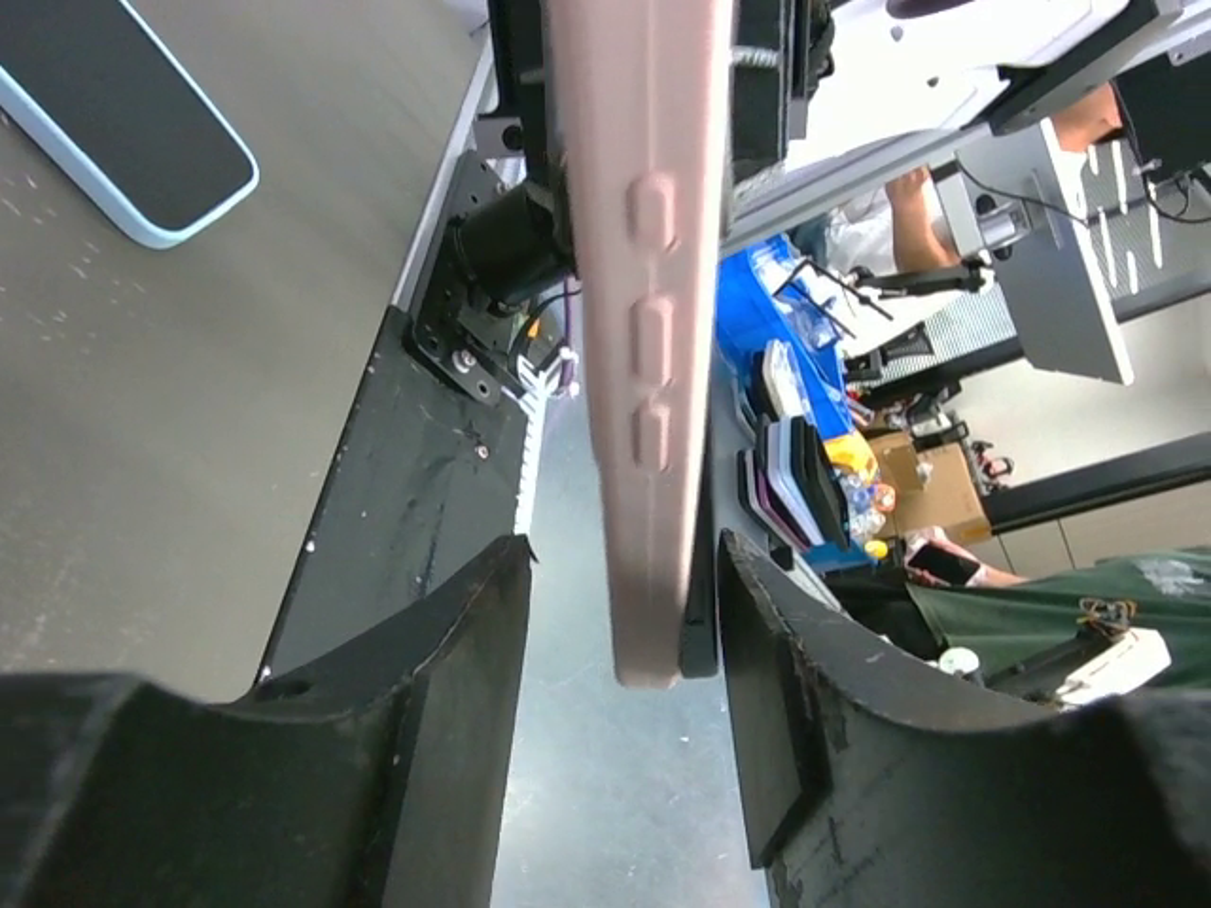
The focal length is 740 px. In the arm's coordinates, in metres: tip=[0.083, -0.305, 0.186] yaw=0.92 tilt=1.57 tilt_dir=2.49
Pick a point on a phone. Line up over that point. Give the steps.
Phone: pixel (95, 86)
Going straight down, the gripper lands at: (145, 721)
Gap right in the picture ~ -0.116 m
Gap up in the picture ~ 0.193 m
Picture right, in the arm's axes = (cos(yaw), sin(yaw)) = (cos(0.92), sin(0.92)) = (0.606, 0.796)
Picture up, in the arm's axes = (-sin(yaw), cos(yaw)) = (-0.796, 0.606)
Move = gap right * picture right + gap up * picture up = -0.116 * (0.606, 0.796) + 0.193 * (-0.796, 0.606) = (-0.224, 0.025) m
Goal = tip + move = (0.083, -0.305) + (-0.224, 0.025) = (-0.141, -0.280) m
Length of the move = sqrt((-0.224)**2 + 0.025**2) = 0.225 m
Lined up before moving (within 0.02 m)? 0.225 >= 0.02, so no
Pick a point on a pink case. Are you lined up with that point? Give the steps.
Pink case: pixel (640, 65)
Going straight down, the gripper lands at: (145, 721)
Gap right in the picture ~ -0.084 m (measured in the arm's xy plane; from this camera angle, the point appears right of the landing spot)
Gap up in the picture ~ -0.023 m (measured in the arm's xy plane; from this camera angle, the point appears above the landing spot)
Picture right, in the arm's axes = (cos(yaw), sin(yaw)) = (cos(0.92), sin(0.92)) = (0.606, 0.796)
Picture up, in the arm's axes = (-sin(yaw), cos(yaw)) = (-0.796, 0.606)
Move = gap right * picture right + gap up * picture up = -0.084 * (0.606, 0.796) + (-0.023) * (-0.796, 0.606) = (-0.033, -0.081) m
Goal = tip + move = (0.083, -0.305) + (-0.033, -0.081) = (0.050, -0.386) m
Length of the move = sqrt((-0.033)**2 + (-0.081)**2) = 0.087 m
Lined up (within 0.02 m)? 0.087 >= 0.02, so no
